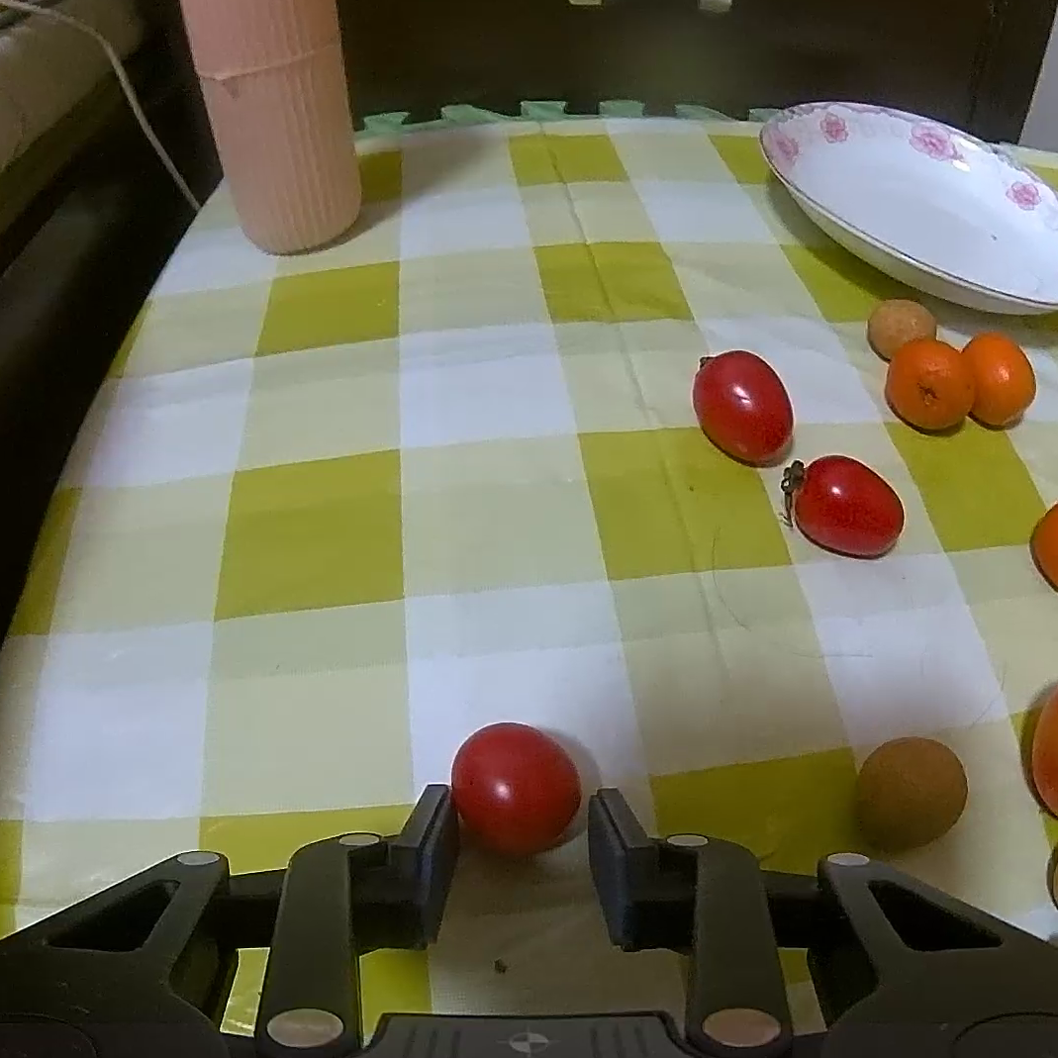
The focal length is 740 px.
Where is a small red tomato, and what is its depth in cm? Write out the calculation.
Location: (518, 788)
Edge pixels: (505, 722), (529, 856)
Size in pixels = √((529 − 505)² + (856 − 722)²) = 136 px
Actual size ≈ 2.9 cm
Distance from the camera = focal length × actual size ÷ size in pixels = 740 × 2.9 ÷ 136 = 15.8 cm
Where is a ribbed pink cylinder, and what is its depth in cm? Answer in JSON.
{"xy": [273, 100], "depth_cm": 21.7}
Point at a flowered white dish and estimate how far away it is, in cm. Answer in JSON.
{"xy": [941, 219], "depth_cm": 29.3}
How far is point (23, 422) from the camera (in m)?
0.229
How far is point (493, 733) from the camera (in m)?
0.156
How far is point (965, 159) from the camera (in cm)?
29.9
